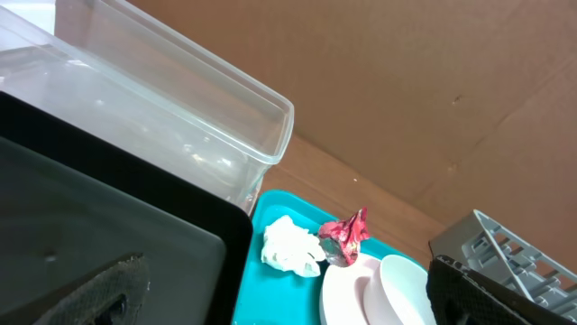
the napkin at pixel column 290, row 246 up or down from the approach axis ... down
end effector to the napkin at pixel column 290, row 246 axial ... 170 millimeters
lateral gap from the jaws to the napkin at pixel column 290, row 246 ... 2 millimeters to the right
